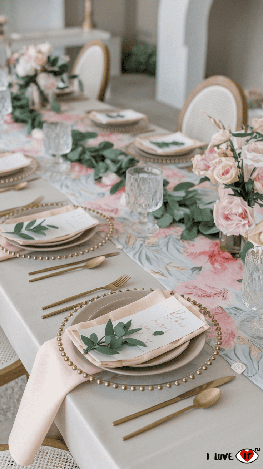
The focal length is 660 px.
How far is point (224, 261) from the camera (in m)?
1.658
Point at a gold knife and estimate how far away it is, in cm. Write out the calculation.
Location: (177, 398)
Opposite edges: (112, 424), (234, 376)
Size in pixels = √((234 − 112)² + (424 − 376)²) = 131 px
Actual size ≈ 24.4 cm
Distance = focal length × actual size / size in pixels = 660 × 24.4 / 131 = 122.9 cm
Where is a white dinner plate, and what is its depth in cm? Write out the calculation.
Location: (124, 301)
Opposite edges: (88, 304), (186, 364)
Size in pixels = √((186 − 88)² + (364 − 304)²) = 115 px
Actual size ≈ 23.8 cm
Distance = focal length × actual size / size in pixels = 660 × 23.8 / 115 = 136.6 cm
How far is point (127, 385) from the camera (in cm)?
121.9
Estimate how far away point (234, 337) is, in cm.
137.1
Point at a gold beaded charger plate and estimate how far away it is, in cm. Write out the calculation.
Location: (141, 380)
Opposite edges: (58, 346), (214, 360)
Size in pixels = √((214 − 58)² + (360 − 346)²) = 157 px
Actual size ≈ 29.7 cm
Distance = focal length × actual size / size in pixels = 660 × 29.7 / 157 = 124.9 cm
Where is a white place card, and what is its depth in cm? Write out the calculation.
Location: (149, 324)
Opposite edges: (84, 348), (196, 316)
Size in pixels = √((196 − 84)² + (348 − 316)²) = 116 px
Actual size ≈ 23.6 cm
Distance = focal length × actual size / size in pixels = 660 × 23.6 / 116 = 134.3 cm
